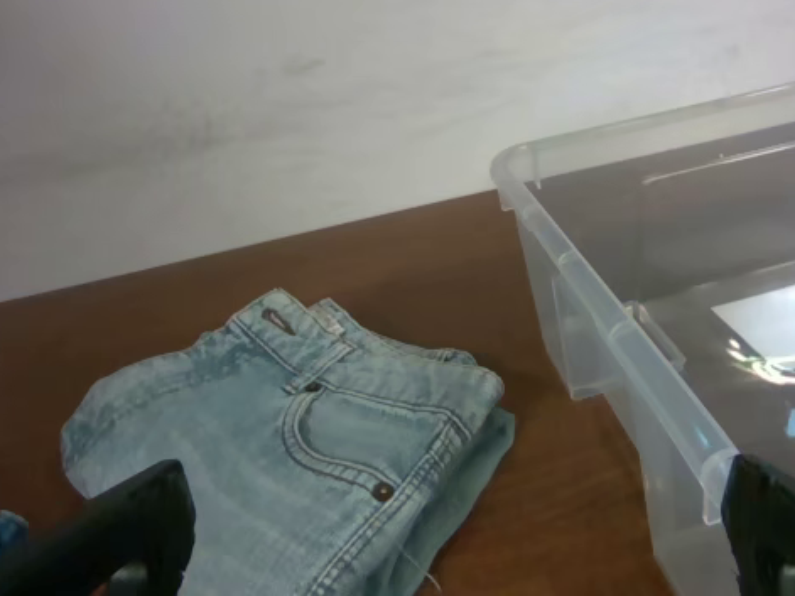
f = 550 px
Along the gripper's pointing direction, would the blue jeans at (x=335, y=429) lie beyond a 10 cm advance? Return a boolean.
True
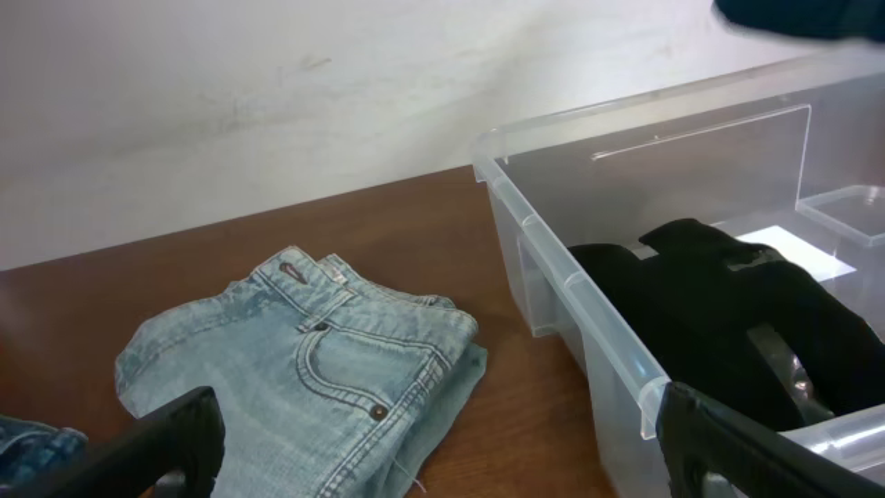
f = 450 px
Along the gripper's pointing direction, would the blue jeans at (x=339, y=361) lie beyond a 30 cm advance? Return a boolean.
False
